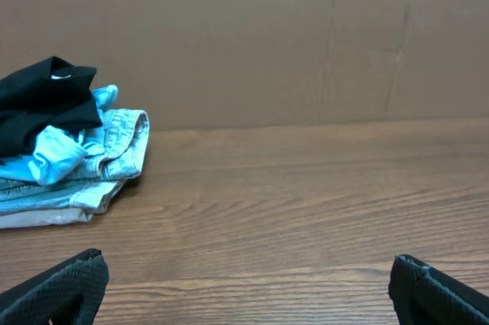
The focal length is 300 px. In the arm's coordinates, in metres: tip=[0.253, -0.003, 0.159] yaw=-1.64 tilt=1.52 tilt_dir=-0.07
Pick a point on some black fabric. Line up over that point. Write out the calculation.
Black fabric: at (6, 108)
Where the gripper would land: below the image
Gap right in the image ≈ -0.290 m
Gap up in the image ≈ 0.272 m
Image right, in the arm's axes = (cos(yaw), sin(yaw)) = (cos(-1.64), sin(-1.64)) = (-0.069, -0.998)
Image up, in the arm's axes = (-sin(yaw), cos(yaw)) = (0.998, -0.069)
Move = gap right × image right + gap up × image up = -0.290 × (-0.069, -0.998) + 0.272 × (0.998, -0.069) = (0.291, 0.271) m
Goal = tip + move = (0.253, -0.003) + (0.291, 0.271) = (0.544, 0.268) m
Distance to move = √(0.291² + 0.271²) = 0.398 m
Lined up to begin with (within 0.02 m)? 0.398 ≥ 0.02, so no
